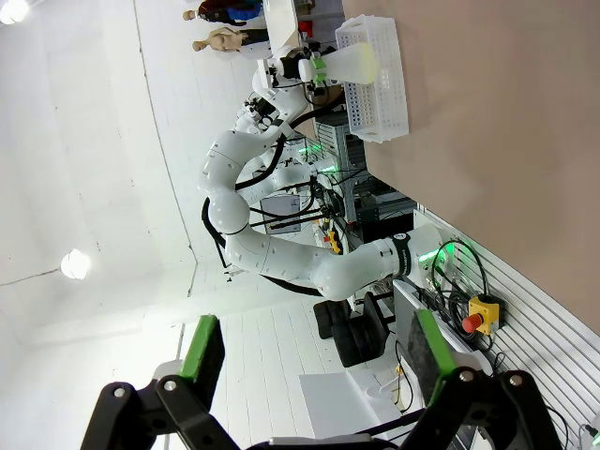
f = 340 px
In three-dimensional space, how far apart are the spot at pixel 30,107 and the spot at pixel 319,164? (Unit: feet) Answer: 14.3
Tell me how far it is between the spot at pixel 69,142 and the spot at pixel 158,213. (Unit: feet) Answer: 5.5
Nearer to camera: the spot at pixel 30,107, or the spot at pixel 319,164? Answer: spot at pixel 319,164
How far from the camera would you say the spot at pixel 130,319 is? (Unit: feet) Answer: 12.7
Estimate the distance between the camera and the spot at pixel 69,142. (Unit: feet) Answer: 12.5
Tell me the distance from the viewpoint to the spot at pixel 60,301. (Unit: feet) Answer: 13.9
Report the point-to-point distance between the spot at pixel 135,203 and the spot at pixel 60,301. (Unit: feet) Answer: 6.7
